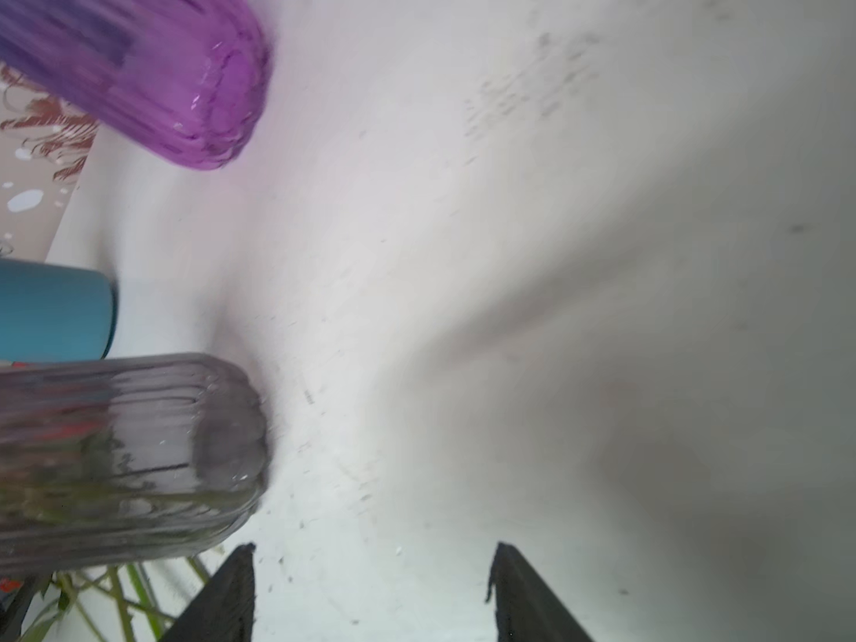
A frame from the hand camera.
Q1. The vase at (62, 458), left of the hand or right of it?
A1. Easy: left.

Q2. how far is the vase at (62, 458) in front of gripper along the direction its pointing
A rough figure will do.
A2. 6 cm from the fingertips.

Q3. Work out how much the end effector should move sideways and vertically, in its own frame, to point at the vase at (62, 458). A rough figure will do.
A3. Go 13 cm left and 3 cm down.

